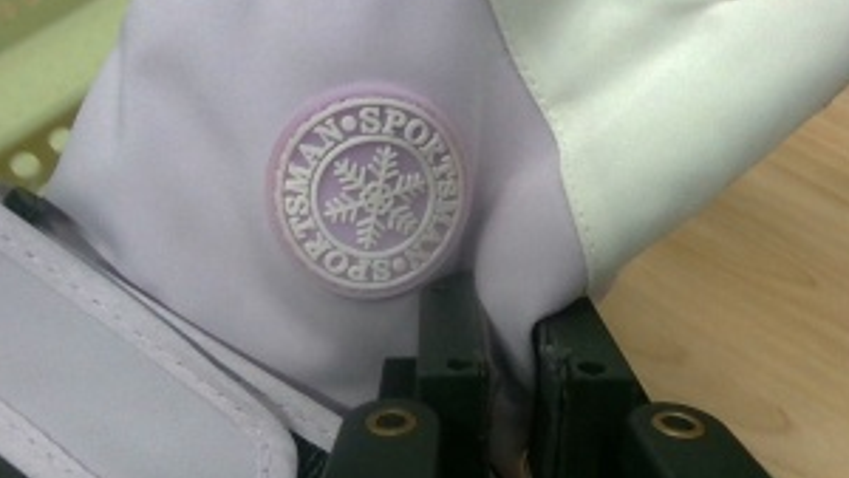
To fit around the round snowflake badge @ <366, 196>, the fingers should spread 1.2 inches.
